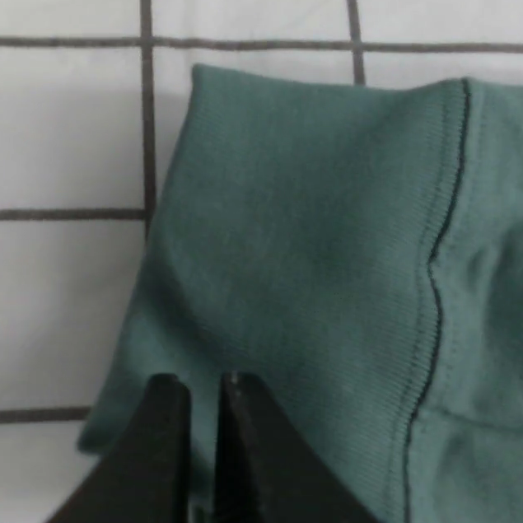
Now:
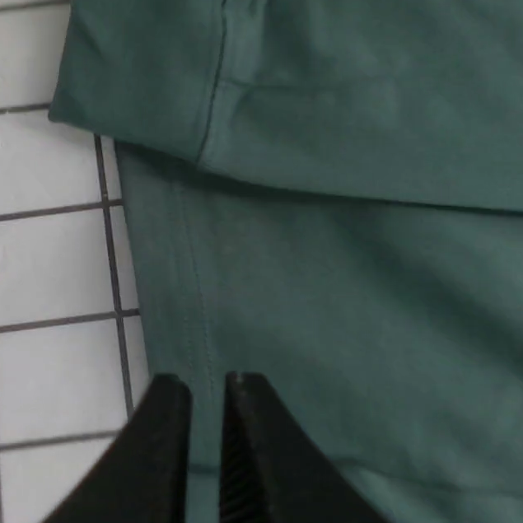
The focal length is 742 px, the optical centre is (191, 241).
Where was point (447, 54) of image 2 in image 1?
out of view
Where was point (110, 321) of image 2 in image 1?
out of view
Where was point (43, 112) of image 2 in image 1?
[70, 425]
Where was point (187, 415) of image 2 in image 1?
on the gripper
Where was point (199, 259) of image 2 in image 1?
out of view
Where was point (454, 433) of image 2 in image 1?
out of view
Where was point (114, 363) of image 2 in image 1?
out of view
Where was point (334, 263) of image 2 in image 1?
out of view
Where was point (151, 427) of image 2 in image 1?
on the gripper
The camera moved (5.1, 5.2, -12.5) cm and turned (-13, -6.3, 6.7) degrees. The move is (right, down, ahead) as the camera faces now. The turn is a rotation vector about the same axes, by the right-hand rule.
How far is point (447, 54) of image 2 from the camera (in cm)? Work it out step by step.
Match in image 1: out of view, so can't triangulate
Depth: about 26.3 cm
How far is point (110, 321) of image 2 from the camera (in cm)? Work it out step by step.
Match in image 1: out of view, so can't triangulate
Depth: about 26.4 cm
